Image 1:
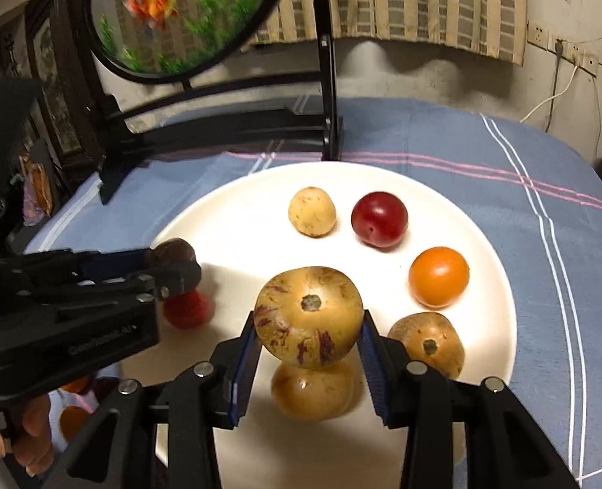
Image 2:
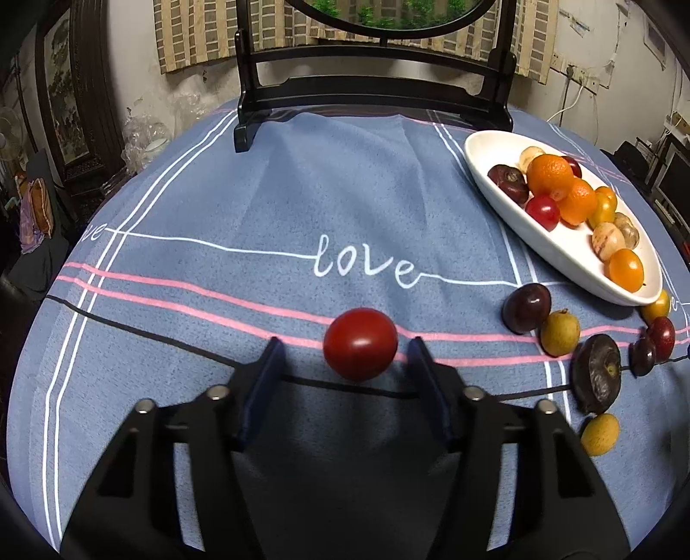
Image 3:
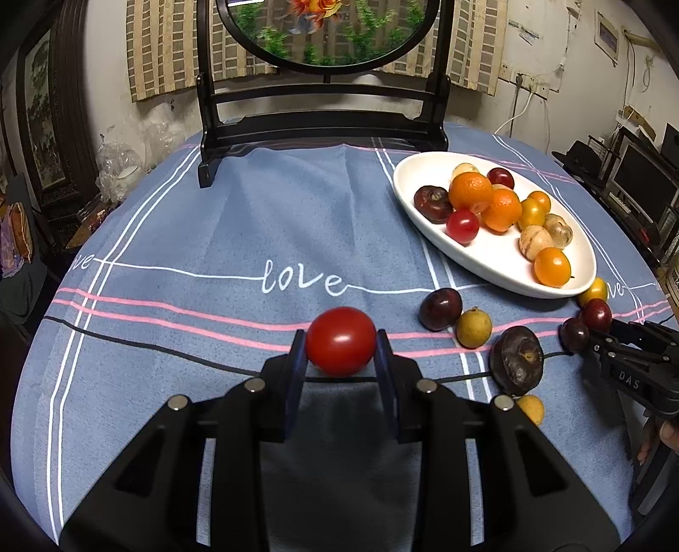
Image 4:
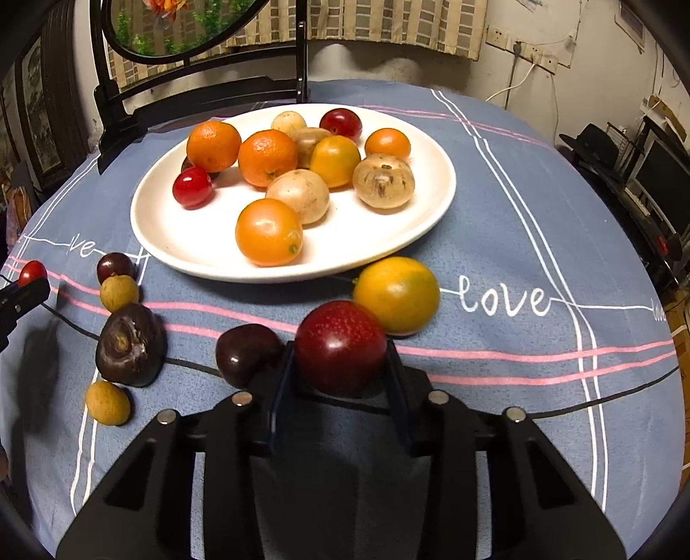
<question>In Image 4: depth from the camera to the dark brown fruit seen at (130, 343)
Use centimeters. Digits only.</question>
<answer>10.1</answer>
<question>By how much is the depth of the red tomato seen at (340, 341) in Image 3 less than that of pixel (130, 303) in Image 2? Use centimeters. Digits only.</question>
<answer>2.3</answer>
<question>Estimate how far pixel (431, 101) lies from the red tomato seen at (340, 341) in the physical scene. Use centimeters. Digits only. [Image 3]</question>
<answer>38.9</answer>
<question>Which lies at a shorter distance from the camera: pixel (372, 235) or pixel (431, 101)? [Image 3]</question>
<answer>pixel (372, 235)</answer>
